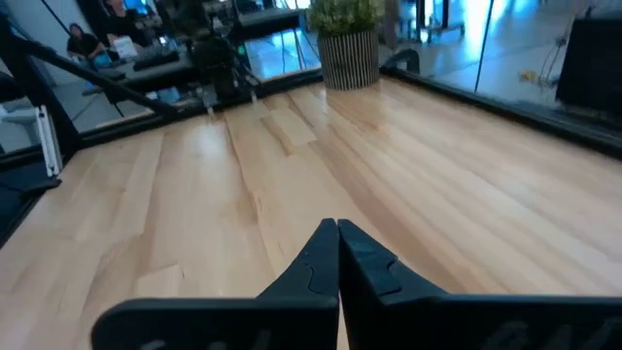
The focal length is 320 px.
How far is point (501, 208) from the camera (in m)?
0.313
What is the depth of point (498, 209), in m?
0.313
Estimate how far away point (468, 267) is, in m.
0.262
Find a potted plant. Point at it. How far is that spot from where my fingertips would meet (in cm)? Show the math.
Where the fingertips would meet: pixel (339, 230), depth ≈ 10.9 cm
Potted plant: pixel (342, 18), depth ≈ 62.3 cm
Forward = object depth − fingertip depth = 62.3 − 10.9 = 51.4 cm
Right of the fingertips ≈ 5.6 cm
Down from the fingertips ≈ -33.2 cm
Straight-line distance = √(forward² + right² + down²) = √(51.4² + 5.6² + (-33.2)²) = 61.4 cm
